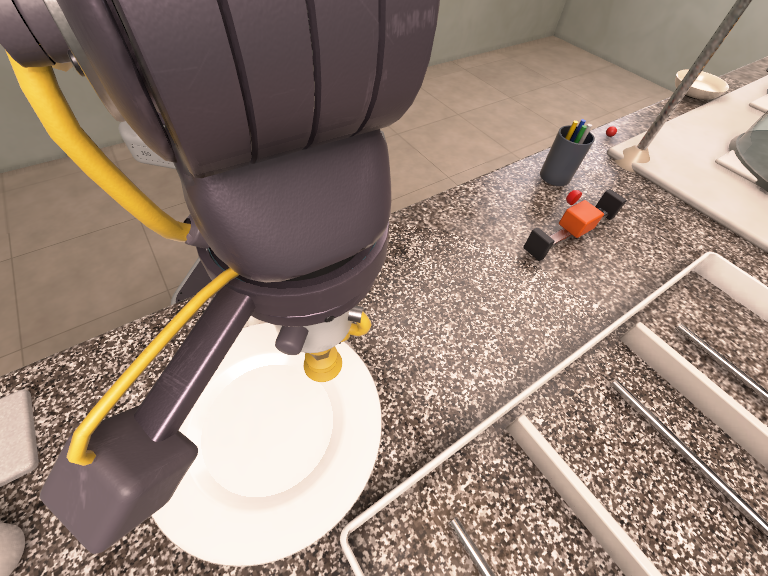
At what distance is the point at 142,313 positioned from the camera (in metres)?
1.69

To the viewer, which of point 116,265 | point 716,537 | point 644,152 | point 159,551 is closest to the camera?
point 159,551

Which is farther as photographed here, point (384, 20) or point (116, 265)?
point (116, 265)

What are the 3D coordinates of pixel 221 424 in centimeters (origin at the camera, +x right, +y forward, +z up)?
(-18.6, 41.5, -15.6)

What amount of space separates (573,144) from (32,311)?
89.57 inches

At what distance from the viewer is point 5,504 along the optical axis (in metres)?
0.51

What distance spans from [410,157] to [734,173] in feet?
5.93

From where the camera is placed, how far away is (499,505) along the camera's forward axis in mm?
539

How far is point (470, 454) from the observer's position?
579 mm

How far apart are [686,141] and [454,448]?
1.25m

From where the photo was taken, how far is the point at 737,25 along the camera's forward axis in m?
2.88

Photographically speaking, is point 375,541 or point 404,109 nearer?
point 404,109

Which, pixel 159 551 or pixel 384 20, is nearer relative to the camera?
pixel 384 20

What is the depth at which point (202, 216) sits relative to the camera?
0.09 metres

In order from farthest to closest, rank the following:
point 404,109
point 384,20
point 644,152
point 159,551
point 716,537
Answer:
point 644,152
point 716,537
point 159,551
point 404,109
point 384,20

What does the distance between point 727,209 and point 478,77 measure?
2.96 meters

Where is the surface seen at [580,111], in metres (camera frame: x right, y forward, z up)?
(1.668, 3.070, 1.498)

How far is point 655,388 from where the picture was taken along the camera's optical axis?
664mm

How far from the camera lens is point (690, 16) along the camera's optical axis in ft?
10.10

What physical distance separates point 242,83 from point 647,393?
0.81 metres

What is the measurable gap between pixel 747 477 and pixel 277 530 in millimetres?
729

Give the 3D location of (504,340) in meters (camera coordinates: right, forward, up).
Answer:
(0.235, 0.706, -0.102)

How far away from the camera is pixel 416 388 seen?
25.14 inches
